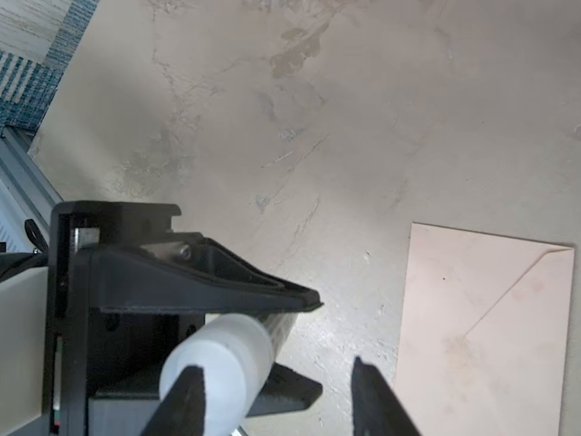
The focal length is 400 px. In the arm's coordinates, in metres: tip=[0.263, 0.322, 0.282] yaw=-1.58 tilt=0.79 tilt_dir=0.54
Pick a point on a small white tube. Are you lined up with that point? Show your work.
Small white tube: at (228, 349)
Spot straight below the gripper: (427, 286)
Gap right in the picture ≈ -0.022 m
Gap up in the picture ≈ 0.005 m (as if seen from straight overhead; perspective puts the point's pixel below the landing spot)
Picture right, in the arm's axes = (cos(yaw), sin(yaw)) = (cos(-1.58), sin(-1.58)) = (-0.009, -1.000)
Picture up, in the arm's axes = (-sin(yaw), cos(yaw)) = (1.000, -0.009)
Move = gap right × picture right + gap up × picture up = -0.022 × (-0.009, -1.000) + 0.005 × (1.000, -0.009) = (0.005, 0.022) m
Goal = tip + move = (0.263, 0.322) + (0.005, 0.022) = (0.268, 0.344) m
Distance to move = √(0.005² + 0.022²) = 0.023 m
Lined up (within 0.02 m)? 0.023 ≥ 0.02, so no
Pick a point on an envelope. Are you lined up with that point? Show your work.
Envelope: at (478, 381)
Spot straight below the gripper: (427, 286)
Gap right in the picture ≈ 0.032 m
Gap up in the picture ≈ -0.064 m
Picture right, in the arm's axes = (cos(yaw), sin(yaw)) = (cos(-1.58), sin(-1.58)) = (-0.009, -1.000)
Picture up, in the arm's axes = (-sin(yaw), cos(yaw)) = (1.000, -0.009)
Move = gap right × picture right + gap up × picture up = 0.032 × (-0.009, -1.000) + (-0.064) × (1.000, -0.009) = (-0.064, -0.031) m
Goal = tip + move = (0.263, 0.322) + (-0.064, -0.031) = (0.199, 0.291) m
Distance to move = √((-0.064)² + (-0.031)²) = 0.071 m
Lined up (within 0.02 m)? 0.071 ≥ 0.02, so no
